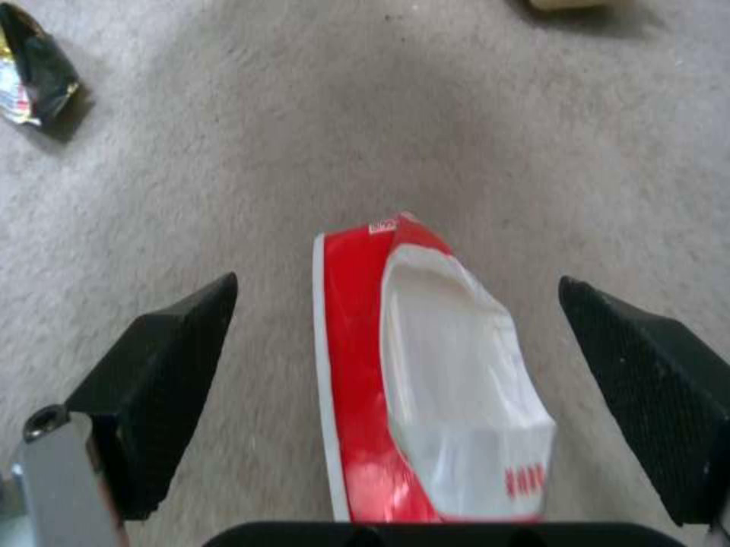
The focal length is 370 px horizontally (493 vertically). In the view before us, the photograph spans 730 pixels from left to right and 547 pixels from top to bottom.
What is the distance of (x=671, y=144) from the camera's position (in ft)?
0.731

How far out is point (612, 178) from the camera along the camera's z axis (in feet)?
0.709

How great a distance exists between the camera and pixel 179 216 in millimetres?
232

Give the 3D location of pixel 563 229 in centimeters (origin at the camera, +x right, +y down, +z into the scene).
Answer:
(11.0, -1.9, 20.4)

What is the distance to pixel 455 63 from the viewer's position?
0.270 m

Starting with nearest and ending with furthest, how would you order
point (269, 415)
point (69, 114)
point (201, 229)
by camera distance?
point (269, 415)
point (201, 229)
point (69, 114)

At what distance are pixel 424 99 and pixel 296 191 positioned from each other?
10.1 centimetres

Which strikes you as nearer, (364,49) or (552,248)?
(552,248)

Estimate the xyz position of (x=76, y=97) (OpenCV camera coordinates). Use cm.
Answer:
(-22.2, -10.4, 29.2)

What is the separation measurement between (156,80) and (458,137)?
0.766 ft

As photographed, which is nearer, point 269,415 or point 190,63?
point 269,415

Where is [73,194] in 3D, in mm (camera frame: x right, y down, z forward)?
(-190, -40, 247)

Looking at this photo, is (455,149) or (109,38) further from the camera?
(109,38)

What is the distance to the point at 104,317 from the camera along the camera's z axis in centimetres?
20.5

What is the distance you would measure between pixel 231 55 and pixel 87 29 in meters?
0.144

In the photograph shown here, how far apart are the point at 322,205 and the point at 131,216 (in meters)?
0.120

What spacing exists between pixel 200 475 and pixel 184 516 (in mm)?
13

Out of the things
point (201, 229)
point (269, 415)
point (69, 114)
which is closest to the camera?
point (269, 415)

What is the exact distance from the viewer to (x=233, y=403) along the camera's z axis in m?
0.179

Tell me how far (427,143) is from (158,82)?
212 millimetres

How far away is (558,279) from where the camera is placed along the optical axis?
192mm

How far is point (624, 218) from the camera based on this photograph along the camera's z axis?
0.204m

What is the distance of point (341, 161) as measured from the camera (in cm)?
23.9
